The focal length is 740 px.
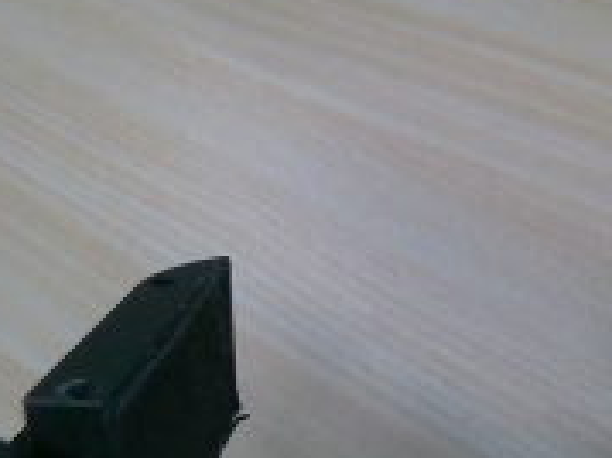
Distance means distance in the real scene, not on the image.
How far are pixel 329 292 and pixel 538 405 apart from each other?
44mm

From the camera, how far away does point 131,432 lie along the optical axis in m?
0.070

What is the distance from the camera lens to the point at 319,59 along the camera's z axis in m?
0.179

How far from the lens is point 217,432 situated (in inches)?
3.63

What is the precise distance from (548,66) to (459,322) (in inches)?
2.72

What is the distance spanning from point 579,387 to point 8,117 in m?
0.141

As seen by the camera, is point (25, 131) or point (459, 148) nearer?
point (459, 148)

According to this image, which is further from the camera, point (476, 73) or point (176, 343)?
point (476, 73)

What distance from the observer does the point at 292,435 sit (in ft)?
0.420

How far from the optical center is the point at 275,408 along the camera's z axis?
13.1 cm

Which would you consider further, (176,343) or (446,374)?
(446,374)

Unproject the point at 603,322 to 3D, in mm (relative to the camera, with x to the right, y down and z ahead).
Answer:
(54, 17, 129)

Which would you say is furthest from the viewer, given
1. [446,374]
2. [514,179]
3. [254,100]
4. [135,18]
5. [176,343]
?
[135,18]

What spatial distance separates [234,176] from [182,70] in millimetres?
37

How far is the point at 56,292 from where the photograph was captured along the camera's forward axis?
0.503 feet

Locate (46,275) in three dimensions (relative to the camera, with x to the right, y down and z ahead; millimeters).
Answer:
(-51, 9, 156)

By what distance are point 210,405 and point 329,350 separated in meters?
0.049

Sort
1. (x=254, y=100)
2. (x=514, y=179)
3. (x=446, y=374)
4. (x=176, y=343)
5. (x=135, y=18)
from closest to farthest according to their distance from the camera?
(x=176, y=343), (x=446, y=374), (x=514, y=179), (x=254, y=100), (x=135, y=18)

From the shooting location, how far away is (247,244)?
15.2 cm

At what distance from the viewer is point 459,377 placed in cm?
12.8

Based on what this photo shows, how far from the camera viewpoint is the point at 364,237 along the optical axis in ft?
0.487

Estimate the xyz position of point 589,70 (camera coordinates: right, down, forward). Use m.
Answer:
(0.065, -0.036, 0.164)

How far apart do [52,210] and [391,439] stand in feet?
0.289
